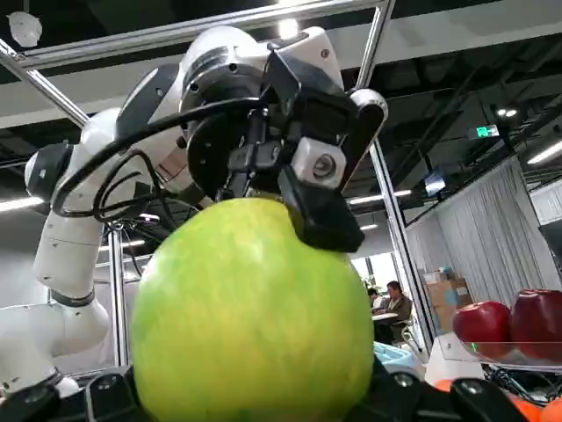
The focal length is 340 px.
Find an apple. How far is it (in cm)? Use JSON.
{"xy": [480, 323], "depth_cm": 46.3}
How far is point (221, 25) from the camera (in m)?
1.002
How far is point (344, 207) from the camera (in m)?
0.115
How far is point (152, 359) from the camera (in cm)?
8.7
